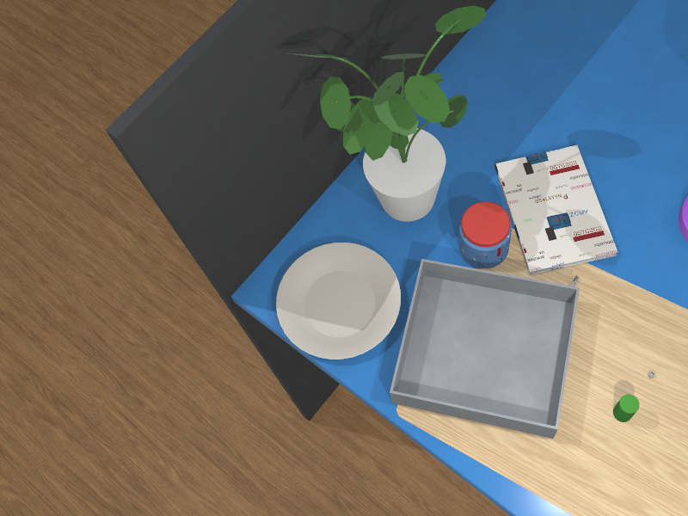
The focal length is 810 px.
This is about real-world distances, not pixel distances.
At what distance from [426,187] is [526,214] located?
0.205 m

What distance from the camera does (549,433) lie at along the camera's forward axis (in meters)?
1.255

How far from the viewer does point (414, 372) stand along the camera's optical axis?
1.352 meters

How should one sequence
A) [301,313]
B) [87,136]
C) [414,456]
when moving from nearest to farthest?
1. [301,313]
2. [414,456]
3. [87,136]

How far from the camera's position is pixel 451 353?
135.9 cm

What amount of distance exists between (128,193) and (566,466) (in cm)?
183.2

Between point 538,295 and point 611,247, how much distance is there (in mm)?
152

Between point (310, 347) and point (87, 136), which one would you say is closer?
point (310, 347)

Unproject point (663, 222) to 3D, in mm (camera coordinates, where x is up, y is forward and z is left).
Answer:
(62, 1414, -555)

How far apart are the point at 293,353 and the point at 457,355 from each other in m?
0.604

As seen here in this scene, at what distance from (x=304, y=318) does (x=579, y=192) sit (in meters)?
0.535

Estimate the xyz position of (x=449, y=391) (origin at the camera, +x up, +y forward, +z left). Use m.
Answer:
(-0.219, 1.332, -0.172)

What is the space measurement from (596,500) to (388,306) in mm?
448

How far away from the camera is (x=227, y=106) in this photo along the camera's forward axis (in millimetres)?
1123

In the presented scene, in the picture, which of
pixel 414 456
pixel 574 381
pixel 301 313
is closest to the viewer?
pixel 574 381

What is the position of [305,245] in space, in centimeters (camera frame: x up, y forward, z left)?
(2.3, 148.1, 7.0)

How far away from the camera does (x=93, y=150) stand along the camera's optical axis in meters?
2.755

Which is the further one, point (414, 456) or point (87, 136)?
point (87, 136)

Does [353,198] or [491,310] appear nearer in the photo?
[491,310]

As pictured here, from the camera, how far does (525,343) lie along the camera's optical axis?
1350mm

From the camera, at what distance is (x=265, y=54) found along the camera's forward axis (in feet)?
3.694

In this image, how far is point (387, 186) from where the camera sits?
136.6 centimetres

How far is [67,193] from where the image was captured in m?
2.696
